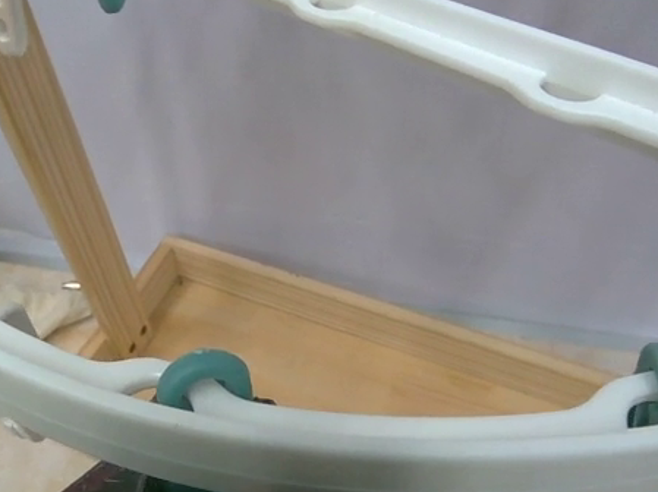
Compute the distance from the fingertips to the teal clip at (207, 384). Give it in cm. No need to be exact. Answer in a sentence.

From the fingertips, the distance to the teal clip at (207, 384) comes to 6 cm.

